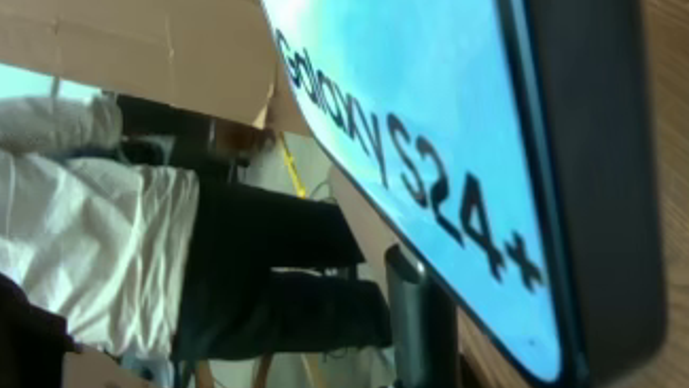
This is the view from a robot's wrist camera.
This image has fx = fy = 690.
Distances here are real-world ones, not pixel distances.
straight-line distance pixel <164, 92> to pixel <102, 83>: 6 cm.
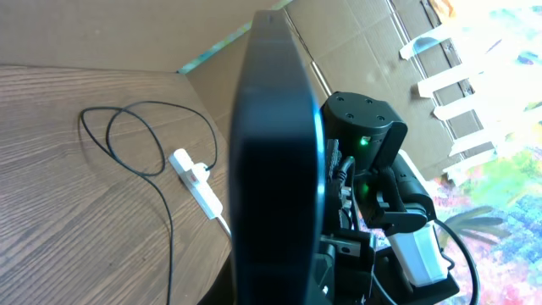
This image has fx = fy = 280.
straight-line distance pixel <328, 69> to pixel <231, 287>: 102 cm.
